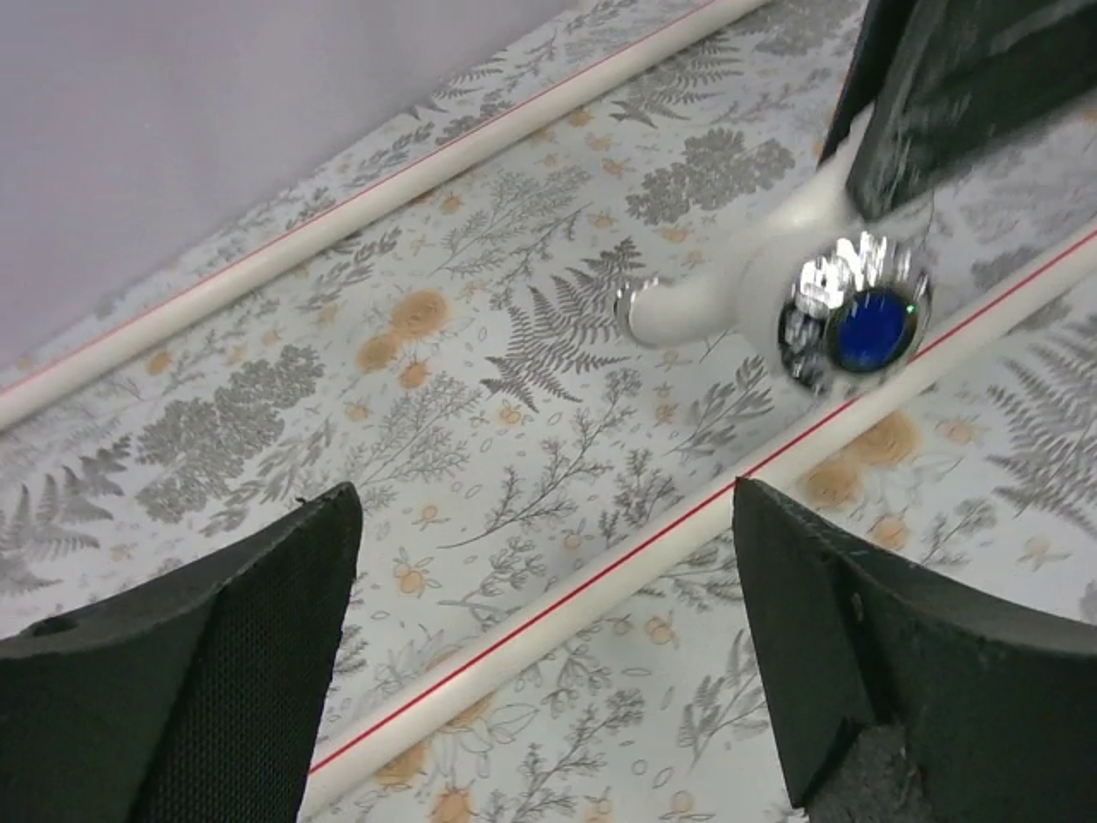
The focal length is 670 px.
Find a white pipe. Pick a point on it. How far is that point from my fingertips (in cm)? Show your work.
Where the fingertips would meet: pixel (549, 502), depth ≈ 14.9 cm
White pipe: pixel (516, 643), depth ≈ 32.1 cm
Ahead = object depth - fingertip depth = 32.1 - 14.9 = 17.2 cm
Right of the fingertips ≈ -1.8 cm
Down from the fingertips ≈ 9.1 cm
Distance = √(ahead² + right² + down²) = √(17.2² + (-1.8)² + 9.1²) = 19.5 cm
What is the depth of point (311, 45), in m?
0.57
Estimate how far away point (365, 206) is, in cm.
54.2
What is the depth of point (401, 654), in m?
0.35
